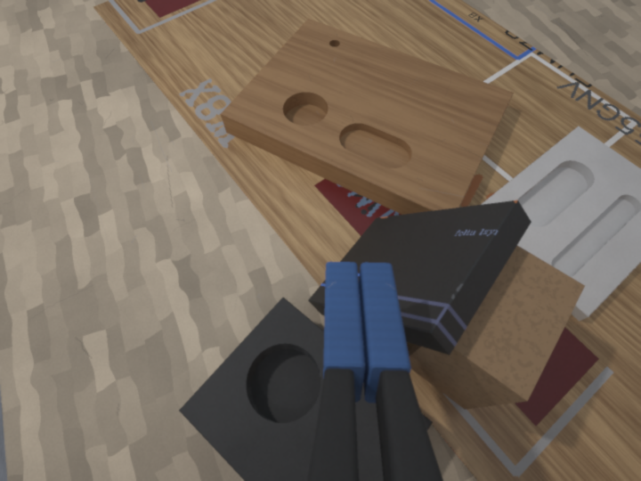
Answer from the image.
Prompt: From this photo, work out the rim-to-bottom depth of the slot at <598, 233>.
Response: 0.5 centimetres

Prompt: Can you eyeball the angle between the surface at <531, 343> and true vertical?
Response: 90 deg

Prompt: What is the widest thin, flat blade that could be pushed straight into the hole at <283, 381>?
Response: 3.1 centimetres

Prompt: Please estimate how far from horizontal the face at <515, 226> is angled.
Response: 37 deg

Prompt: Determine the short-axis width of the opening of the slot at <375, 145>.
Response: 2.4 centimetres

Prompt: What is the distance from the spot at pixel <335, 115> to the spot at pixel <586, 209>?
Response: 15.5 centimetres

